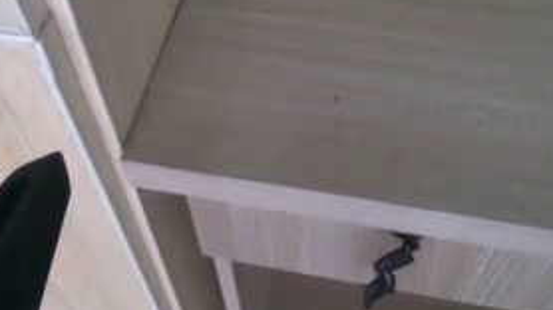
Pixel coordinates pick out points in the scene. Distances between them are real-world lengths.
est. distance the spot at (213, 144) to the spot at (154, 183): 5cm
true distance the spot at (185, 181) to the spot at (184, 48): 10cm
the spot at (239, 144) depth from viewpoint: 39cm
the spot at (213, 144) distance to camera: 39cm
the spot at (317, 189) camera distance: 37cm
